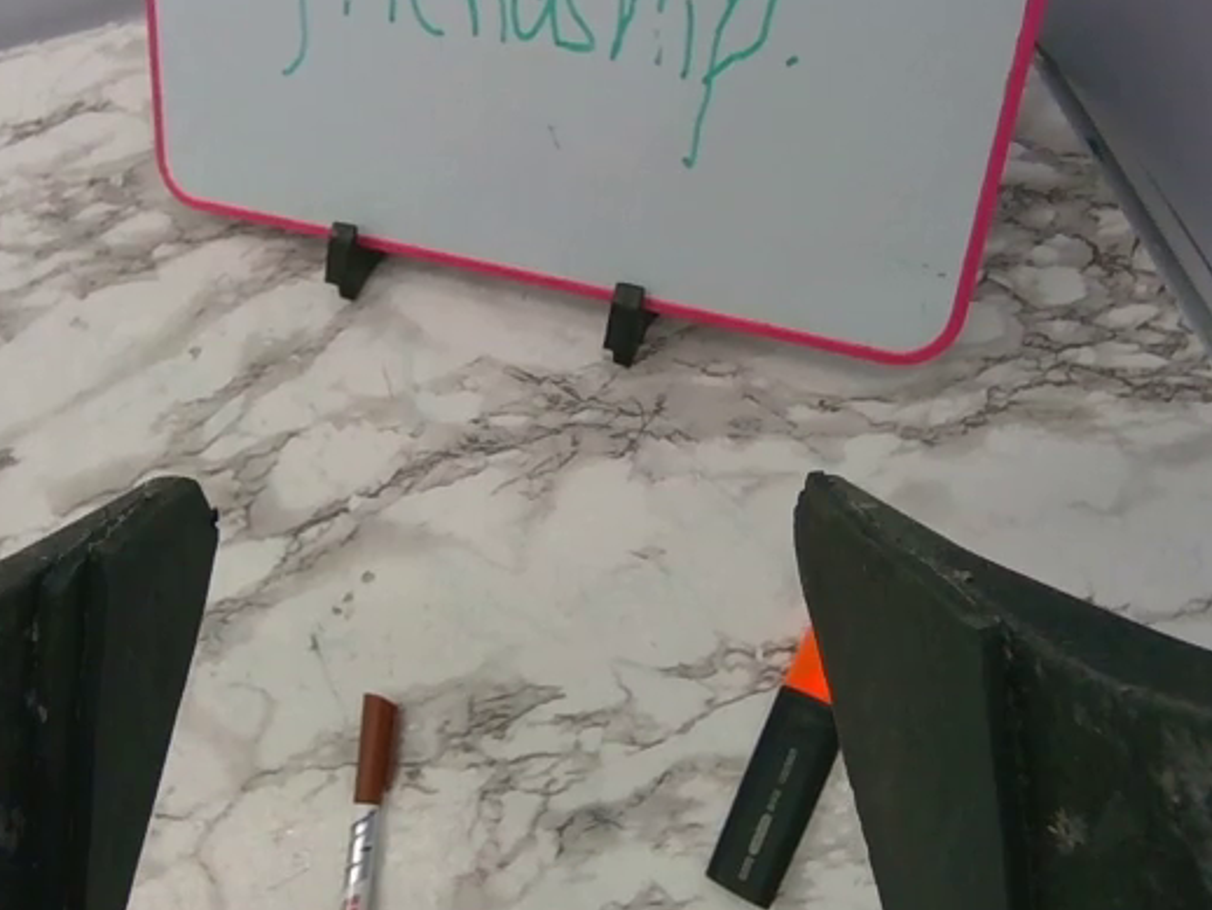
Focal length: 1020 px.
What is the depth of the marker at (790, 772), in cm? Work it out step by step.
True size ≈ 2.6 cm
Edges: (751, 756), (822, 785)
Size in pixels = √((822 − 751)² + (785 − 756)²) = 77 px
Distance = focal length × true size ÷ size in pixels = 1020 × 2.6 ÷ 77 = 34.4 cm
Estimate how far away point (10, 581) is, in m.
0.099
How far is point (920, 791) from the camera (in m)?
0.100
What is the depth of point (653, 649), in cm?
40.6
